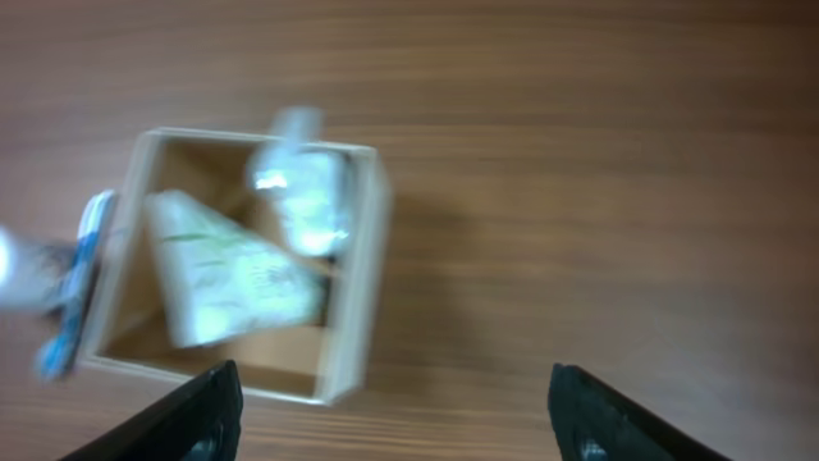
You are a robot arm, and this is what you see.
**For alignment with the box near 302,363, what lateral step should the arm take in cm? Digits only. Positive means right.**
-9.6

**How far past the fingertips, in the pointing direction, is the box near 302,363 in cm? Digits only.**
22.3

